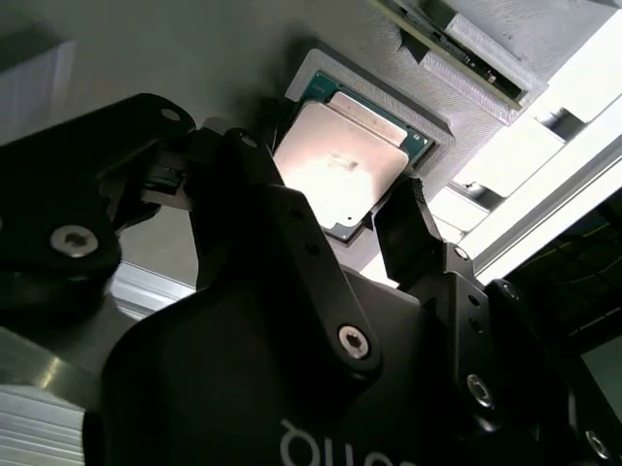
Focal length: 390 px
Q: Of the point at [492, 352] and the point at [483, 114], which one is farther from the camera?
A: the point at [483, 114]
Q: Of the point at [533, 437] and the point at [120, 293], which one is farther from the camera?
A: the point at [120, 293]
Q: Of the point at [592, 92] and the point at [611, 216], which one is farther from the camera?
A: the point at [611, 216]
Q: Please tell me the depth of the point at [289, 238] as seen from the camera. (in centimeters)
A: approximately 8.2 centimetres
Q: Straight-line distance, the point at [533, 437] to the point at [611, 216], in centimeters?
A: approximately 102.3 centimetres
